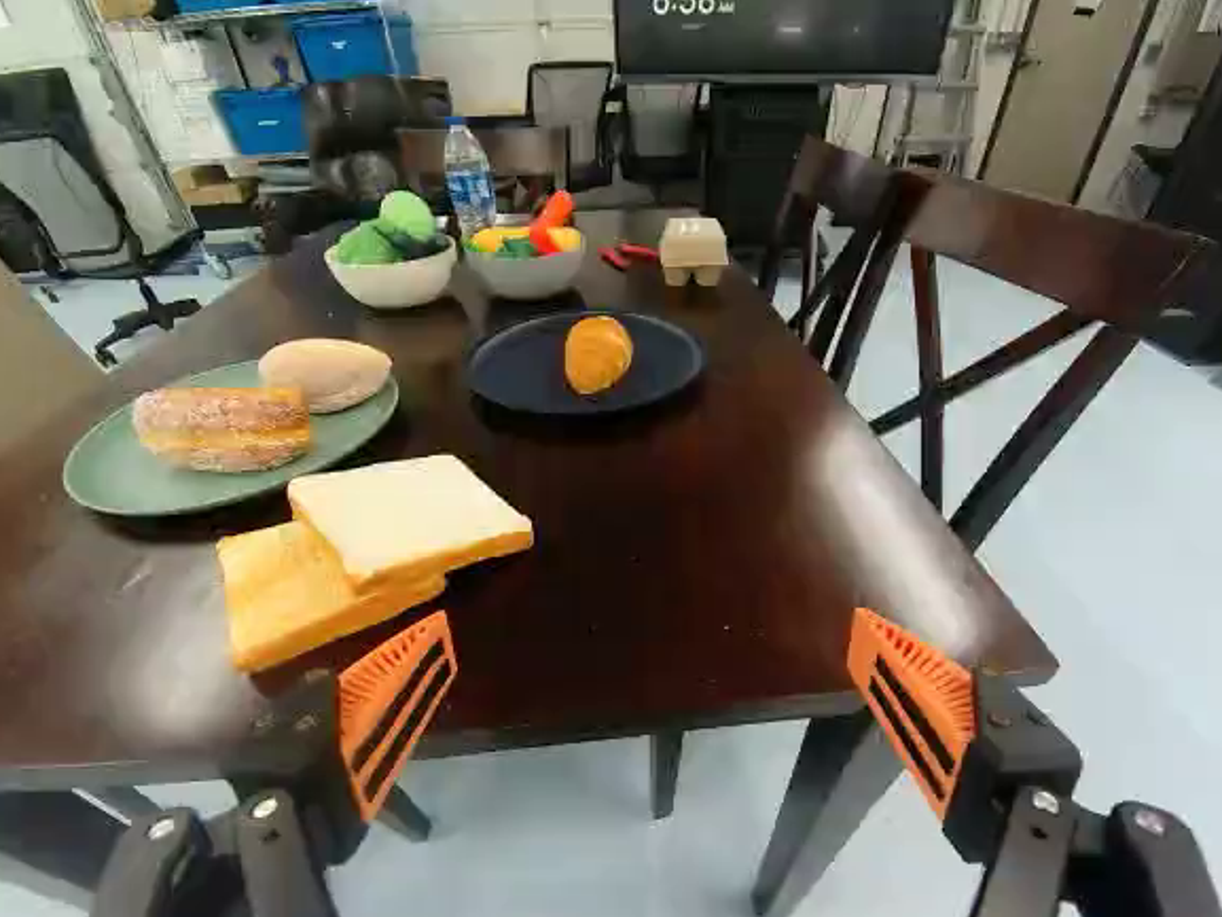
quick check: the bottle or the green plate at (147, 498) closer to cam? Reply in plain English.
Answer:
Of the bottle and the green plate at (147, 498), the one in front from the camera's view is the green plate.
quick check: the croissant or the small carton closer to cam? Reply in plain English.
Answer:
Of the croissant and the small carton, the one in front from the camera's view is the croissant.
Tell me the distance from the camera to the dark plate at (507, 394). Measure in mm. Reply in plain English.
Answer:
From where the picture was taken, the dark plate at (507, 394) is about 491 millimetres away.
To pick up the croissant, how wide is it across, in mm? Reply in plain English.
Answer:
A gripper closing on the croissant needs an opening of about 68 millimetres.
